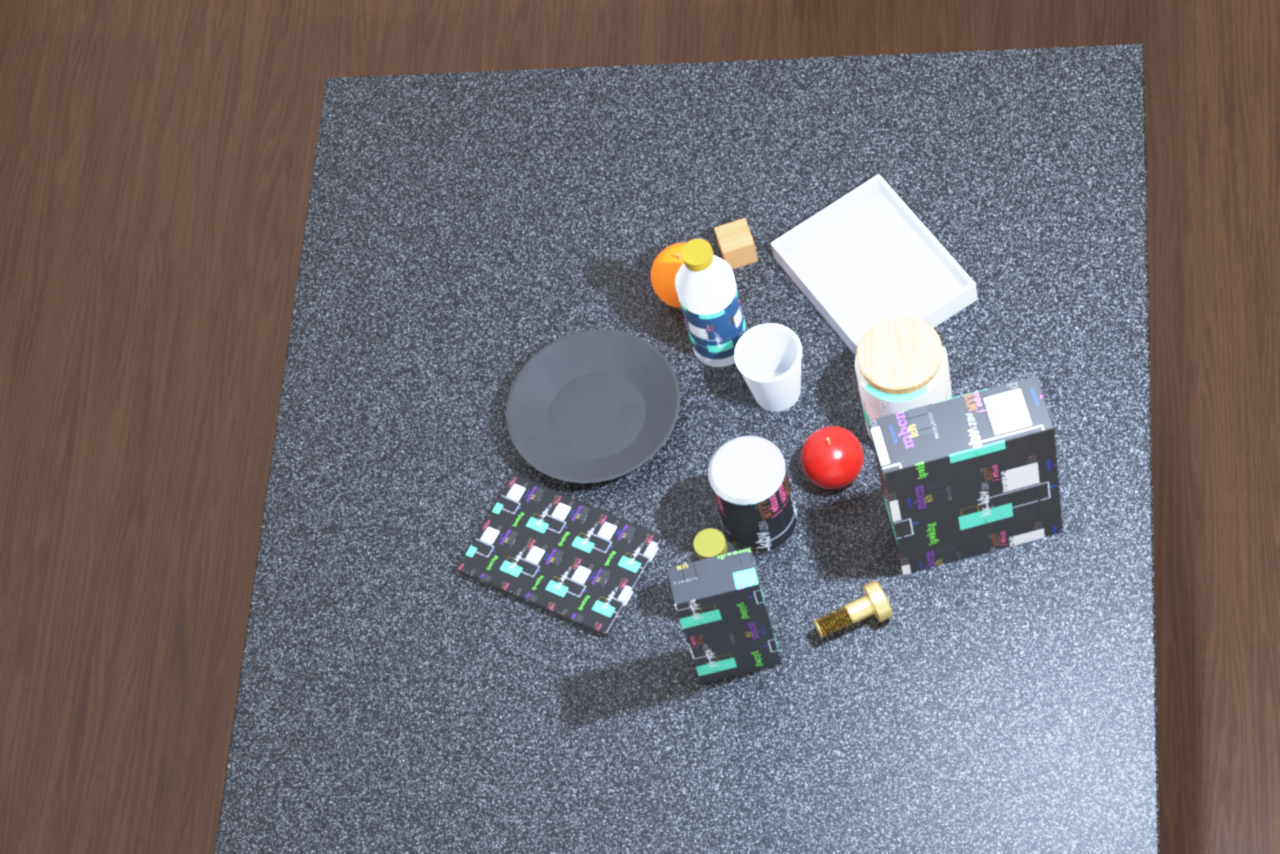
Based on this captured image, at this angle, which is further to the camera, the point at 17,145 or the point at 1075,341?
the point at 17,145

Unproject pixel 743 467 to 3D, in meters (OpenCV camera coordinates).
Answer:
(0.098, 0.038, 2.816)

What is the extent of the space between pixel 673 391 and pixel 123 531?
1035 mm

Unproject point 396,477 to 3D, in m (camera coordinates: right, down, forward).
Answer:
(-0.247, 0.051, 3.001)

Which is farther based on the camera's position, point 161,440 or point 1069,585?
point 161,440

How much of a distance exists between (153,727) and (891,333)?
121.3cm

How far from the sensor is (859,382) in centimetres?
283.5

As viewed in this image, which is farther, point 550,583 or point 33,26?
point 33,26

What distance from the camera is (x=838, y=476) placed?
2.874 m

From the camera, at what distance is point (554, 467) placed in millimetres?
2956

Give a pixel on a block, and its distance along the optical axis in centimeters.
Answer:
[736, 243], 303.3 centimeters

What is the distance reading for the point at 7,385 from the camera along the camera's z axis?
386.8cm

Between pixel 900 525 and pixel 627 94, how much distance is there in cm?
66.8

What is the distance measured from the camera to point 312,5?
4.098 m

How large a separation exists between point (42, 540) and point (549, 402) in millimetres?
1003

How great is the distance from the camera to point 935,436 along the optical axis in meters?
2.687

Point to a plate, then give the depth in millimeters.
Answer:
[593,406], 3000 millimeters

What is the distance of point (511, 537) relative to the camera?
2.935 m

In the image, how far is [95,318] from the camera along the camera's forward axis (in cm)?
389.8
